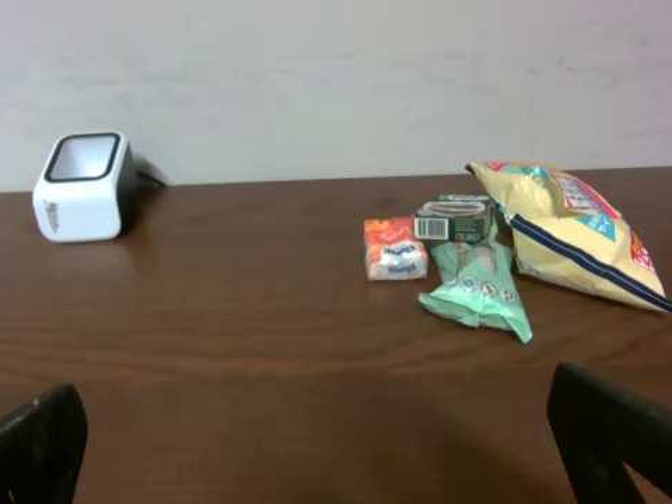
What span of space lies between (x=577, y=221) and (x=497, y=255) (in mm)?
64

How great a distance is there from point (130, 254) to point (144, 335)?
0.136 metres

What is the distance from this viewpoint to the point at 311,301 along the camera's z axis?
0.394 m

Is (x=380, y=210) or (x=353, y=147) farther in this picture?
(x=353, y=147)

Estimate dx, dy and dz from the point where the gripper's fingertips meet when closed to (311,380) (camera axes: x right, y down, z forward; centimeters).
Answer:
(-1.1, 5.5, 22.3)

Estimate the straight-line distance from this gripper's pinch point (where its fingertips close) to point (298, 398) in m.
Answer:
0.220

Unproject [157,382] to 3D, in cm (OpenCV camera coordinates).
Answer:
(-12.7, 9.3, 31.4)

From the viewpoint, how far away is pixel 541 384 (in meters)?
0.317

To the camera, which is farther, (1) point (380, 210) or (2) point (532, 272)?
(1) point (380, 210)

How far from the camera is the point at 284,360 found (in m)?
0.335

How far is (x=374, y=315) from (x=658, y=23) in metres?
0.495

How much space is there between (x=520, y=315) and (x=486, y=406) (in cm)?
7.7

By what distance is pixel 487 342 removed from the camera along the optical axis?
0.353 metres

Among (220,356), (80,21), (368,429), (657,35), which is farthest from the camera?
(657,35)

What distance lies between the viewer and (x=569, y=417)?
8.7cm

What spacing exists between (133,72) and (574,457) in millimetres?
570

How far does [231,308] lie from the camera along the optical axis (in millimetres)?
384

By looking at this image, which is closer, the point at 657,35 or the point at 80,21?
the point at 80,21

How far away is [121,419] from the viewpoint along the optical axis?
288 millimetres

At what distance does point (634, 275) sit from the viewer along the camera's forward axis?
36.0 cm

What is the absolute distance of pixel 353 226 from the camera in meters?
0.507

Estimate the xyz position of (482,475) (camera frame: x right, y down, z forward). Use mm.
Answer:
(82, 126, 261)

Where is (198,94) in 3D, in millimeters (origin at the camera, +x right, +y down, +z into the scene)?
(-167, -190, 536)

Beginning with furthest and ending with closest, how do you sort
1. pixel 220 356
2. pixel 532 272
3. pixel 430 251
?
pixel 430 251 → pixel 532 272 → pixel 220 356

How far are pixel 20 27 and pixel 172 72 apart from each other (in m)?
0.171

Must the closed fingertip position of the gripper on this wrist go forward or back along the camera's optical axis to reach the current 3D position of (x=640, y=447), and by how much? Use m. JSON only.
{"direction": "back", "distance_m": 0.024}

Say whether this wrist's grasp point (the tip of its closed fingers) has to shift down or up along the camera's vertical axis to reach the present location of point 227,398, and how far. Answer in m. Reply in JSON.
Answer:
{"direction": "down", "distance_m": 0.065}
